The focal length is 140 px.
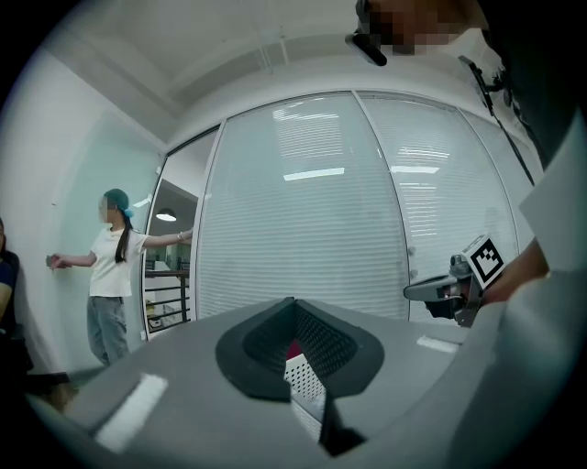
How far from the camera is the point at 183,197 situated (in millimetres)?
1920

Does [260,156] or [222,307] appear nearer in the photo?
[222,307]

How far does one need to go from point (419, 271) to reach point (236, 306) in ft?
2.934

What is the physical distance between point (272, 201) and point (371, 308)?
2.286ft

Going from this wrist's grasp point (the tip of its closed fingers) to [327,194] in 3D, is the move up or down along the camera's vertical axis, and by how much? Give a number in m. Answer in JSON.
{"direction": "up", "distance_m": 0.242}

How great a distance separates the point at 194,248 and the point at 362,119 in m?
1.358

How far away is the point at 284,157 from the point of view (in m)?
0.755

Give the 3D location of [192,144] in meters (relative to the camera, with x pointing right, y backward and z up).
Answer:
(-1.121, -1.175, 0.988)

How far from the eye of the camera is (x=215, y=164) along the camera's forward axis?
0.885m

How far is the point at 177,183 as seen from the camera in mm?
1578

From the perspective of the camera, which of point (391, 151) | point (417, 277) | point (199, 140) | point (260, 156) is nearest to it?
point (417, 277)

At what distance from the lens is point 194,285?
2.294 ft

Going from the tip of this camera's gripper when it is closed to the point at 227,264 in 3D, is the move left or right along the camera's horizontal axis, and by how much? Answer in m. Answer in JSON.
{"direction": "left", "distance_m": 0.361}

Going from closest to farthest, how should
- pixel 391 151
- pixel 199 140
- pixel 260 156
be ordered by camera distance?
pixel 391 151 < pixel 260 156 < pixel 199 140

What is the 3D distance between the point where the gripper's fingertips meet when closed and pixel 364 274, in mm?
544

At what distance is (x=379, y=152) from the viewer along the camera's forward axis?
63.5cm

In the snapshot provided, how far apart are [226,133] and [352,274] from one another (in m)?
1.372

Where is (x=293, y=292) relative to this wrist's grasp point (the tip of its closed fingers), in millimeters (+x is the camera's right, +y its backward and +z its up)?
(-9, -487, -217)

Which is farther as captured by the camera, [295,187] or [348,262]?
[295,187]

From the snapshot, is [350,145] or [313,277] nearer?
[313,277]

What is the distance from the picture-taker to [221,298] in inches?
26.26

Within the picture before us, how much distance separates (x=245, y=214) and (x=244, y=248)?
18.6 cm

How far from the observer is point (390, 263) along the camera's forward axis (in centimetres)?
52.9

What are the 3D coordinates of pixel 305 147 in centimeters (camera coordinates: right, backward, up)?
(7.4, -73.8, 50.3)

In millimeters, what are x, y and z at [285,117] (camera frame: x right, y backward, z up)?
(-56, -837, 845)

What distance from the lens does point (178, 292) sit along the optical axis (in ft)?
5.225

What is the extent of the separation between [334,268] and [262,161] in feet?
2.394
